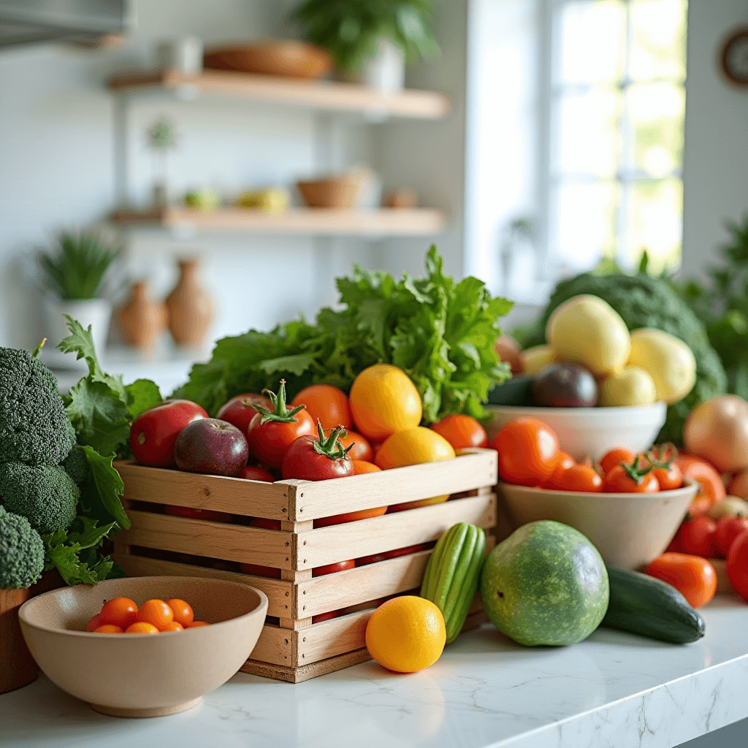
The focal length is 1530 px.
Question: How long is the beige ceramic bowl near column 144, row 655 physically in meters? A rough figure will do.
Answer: 0.2

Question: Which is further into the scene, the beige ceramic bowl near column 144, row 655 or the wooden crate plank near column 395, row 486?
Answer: wooden crate plank

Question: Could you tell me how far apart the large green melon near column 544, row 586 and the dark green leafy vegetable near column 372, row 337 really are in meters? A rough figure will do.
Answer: 0.3

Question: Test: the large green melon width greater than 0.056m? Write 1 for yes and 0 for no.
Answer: 1

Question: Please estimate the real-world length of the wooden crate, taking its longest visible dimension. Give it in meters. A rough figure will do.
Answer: 0.4

